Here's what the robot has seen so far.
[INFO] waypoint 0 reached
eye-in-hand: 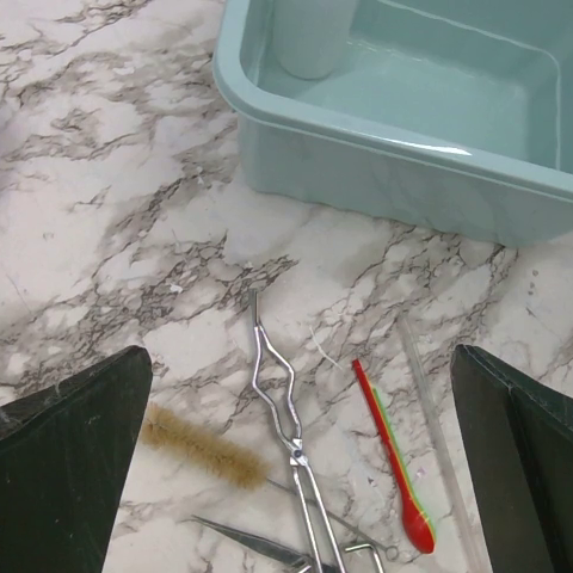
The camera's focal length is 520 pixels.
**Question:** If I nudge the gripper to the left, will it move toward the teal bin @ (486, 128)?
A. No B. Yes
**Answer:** A.

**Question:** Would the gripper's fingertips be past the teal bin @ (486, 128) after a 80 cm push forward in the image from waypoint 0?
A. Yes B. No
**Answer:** A.

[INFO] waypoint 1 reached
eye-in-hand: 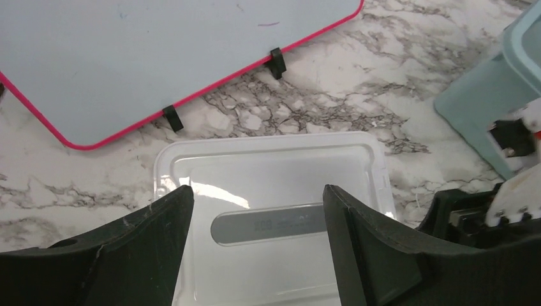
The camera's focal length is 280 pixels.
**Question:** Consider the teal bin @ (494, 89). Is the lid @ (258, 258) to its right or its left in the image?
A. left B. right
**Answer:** A.

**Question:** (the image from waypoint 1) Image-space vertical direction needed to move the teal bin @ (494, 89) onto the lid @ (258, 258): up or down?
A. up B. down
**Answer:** B.

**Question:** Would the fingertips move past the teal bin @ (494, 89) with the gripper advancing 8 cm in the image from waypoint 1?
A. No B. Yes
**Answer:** A.

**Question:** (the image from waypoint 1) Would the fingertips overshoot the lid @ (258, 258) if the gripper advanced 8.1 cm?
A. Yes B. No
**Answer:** A.

